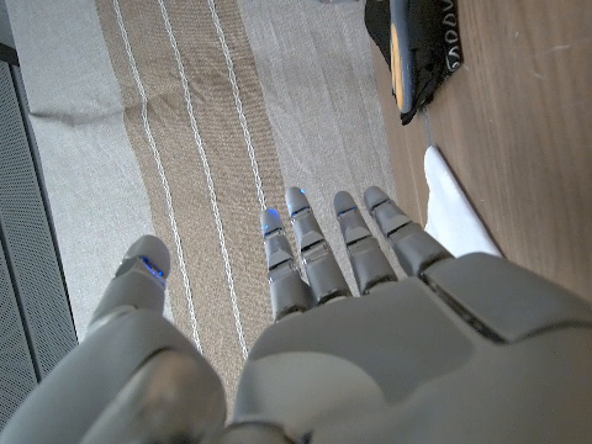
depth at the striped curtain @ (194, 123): 0.582 metres.
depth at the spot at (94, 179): 0.634 metres.
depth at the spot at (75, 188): 0.646 metres.
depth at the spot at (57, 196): 0.659 metres.
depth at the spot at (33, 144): 1.302 metres.
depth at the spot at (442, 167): 0.250 metres.
